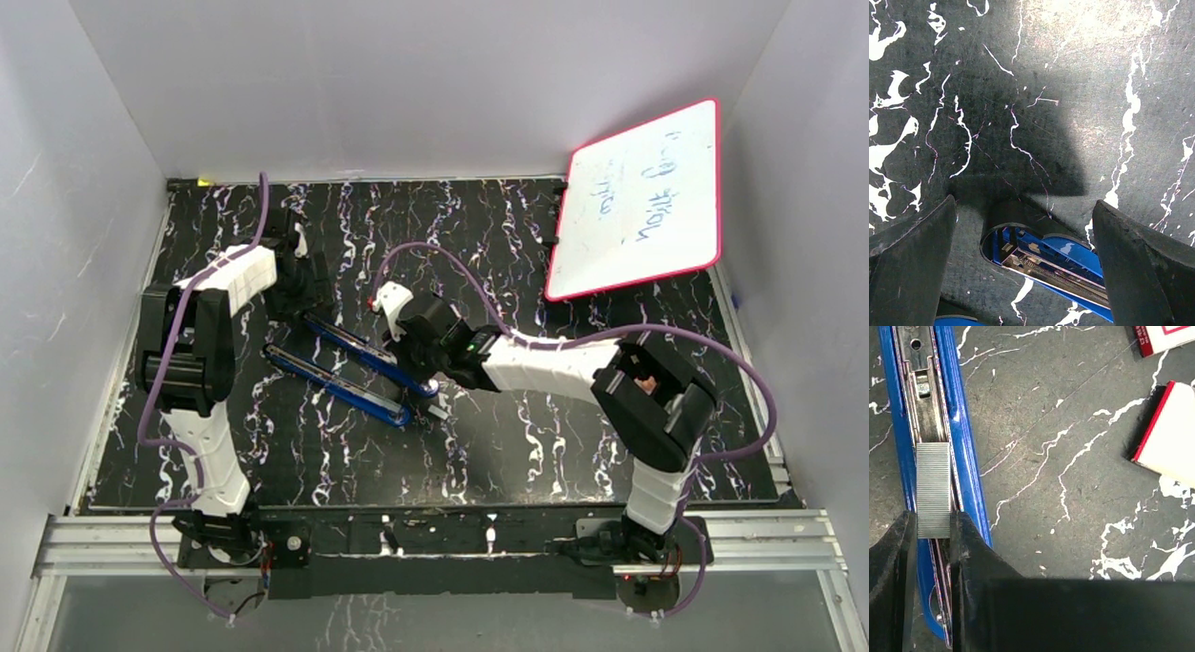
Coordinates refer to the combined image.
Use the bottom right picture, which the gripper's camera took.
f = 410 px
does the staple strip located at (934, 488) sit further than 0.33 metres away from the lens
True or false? False
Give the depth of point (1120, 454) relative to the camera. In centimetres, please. Somewhere near 20.0 centimetres.
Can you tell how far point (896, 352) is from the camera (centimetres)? Around 15.2 centimetres.
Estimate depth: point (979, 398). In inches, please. Looks like 7.3 inches.
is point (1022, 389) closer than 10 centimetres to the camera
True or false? False
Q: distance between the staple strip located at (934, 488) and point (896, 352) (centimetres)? I'd say 5.6 centimetres.
